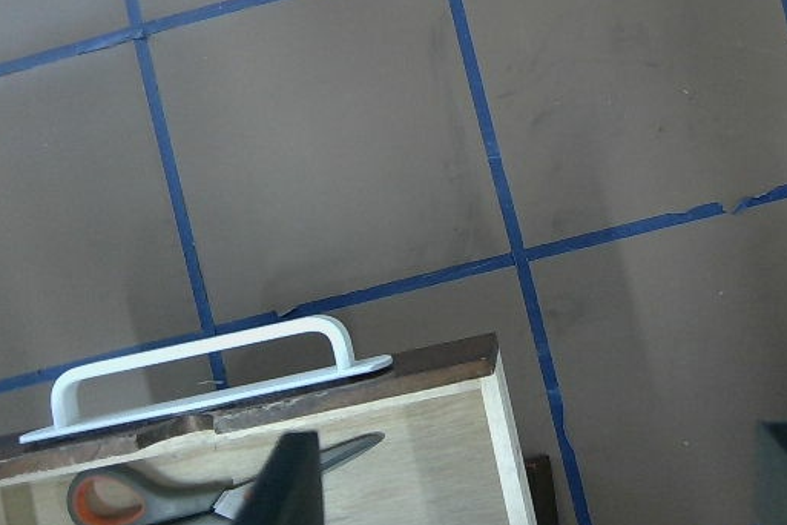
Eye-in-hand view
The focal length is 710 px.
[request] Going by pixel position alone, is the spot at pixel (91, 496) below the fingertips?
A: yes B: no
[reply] A
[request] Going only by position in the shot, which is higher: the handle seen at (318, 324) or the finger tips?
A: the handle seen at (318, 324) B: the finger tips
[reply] A
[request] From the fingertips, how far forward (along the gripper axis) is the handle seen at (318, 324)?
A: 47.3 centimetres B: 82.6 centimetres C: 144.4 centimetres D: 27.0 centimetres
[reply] D
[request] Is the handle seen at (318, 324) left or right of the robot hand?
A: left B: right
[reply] A
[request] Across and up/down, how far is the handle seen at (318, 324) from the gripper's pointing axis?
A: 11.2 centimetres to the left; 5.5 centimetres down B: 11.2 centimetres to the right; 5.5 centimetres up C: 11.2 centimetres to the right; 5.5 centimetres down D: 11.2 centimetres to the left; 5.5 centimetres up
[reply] A
